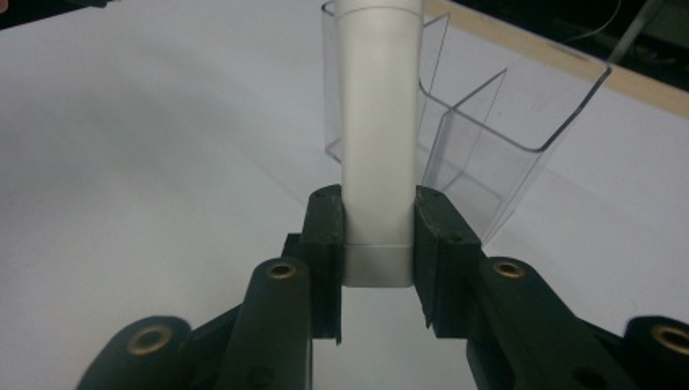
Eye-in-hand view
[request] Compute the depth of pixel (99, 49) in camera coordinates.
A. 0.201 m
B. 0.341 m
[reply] B
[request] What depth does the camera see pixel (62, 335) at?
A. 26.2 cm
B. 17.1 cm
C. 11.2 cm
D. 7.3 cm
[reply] B
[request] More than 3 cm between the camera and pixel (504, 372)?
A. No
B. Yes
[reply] B
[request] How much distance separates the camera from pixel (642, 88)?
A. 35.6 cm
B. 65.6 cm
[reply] A
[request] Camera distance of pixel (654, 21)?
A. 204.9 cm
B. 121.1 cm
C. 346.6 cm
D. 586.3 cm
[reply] B
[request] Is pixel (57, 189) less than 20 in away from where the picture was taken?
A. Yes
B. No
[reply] A
